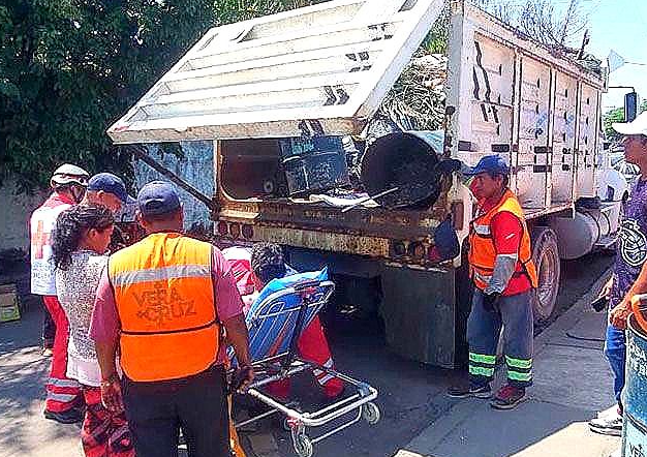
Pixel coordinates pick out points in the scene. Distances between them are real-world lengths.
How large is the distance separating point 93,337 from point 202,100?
93.7 inches

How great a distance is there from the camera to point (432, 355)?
14.1ft

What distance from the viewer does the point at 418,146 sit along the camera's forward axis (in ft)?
16.6

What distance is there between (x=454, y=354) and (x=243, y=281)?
1.50 meters

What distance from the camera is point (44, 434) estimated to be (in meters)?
3.97

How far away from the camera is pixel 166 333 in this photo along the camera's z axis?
7.70 ft

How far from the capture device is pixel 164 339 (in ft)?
7.71

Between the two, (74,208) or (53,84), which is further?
(53,84)

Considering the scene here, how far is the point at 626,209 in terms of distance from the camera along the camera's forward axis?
312cm

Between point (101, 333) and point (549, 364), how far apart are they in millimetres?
3413

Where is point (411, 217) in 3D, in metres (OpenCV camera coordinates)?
(0.58, -0.07, 4.17)

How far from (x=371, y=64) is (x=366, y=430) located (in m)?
2.18

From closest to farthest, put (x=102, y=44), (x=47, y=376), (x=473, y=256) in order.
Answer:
(x=473, y=256)
(x=47, y=376)
(x=102, y=44)

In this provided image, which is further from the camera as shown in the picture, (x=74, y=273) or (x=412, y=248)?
(x=412, y=248)

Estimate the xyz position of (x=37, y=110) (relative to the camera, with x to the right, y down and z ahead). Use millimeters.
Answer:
(-2306, -956, 5261)

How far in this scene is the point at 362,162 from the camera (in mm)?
5010

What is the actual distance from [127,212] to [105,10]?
7.26 ft

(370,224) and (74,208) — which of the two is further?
(370,224)

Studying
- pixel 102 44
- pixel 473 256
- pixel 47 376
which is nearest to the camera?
pixel 473 256

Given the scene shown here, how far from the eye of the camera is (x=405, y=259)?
168 inches

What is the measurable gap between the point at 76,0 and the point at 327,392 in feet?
11.4

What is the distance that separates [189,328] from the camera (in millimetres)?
2367

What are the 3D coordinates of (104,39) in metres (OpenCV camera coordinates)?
(-1.99, -1.72, 5.90)
